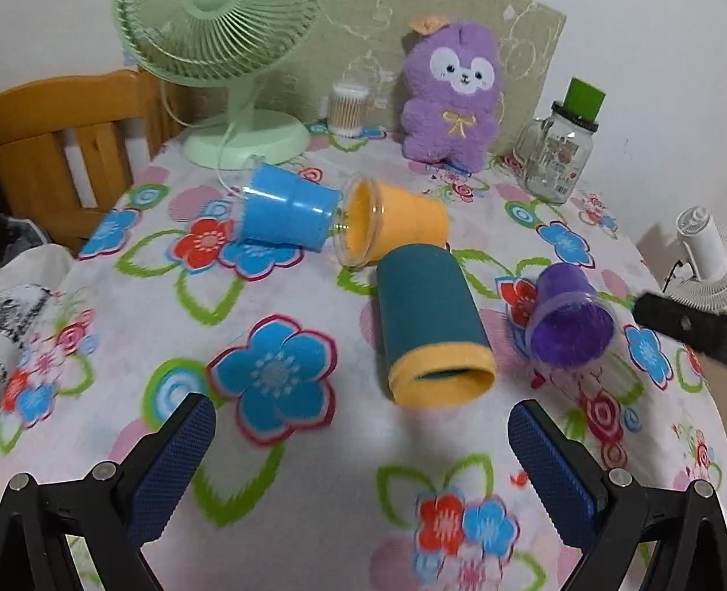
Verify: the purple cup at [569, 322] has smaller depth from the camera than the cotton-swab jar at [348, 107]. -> Yes.
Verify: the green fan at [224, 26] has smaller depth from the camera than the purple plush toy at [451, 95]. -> Yes.
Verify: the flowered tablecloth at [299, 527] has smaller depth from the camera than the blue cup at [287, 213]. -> Yes.
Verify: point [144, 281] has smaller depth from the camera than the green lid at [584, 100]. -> Yes.
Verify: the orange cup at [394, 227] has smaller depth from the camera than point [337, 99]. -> Yes.
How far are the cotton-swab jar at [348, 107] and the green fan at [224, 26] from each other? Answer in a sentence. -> A straight line from the cotton-swab jar at [348, 107] to the green fan at [224, 26] would be 24.6 cm long.
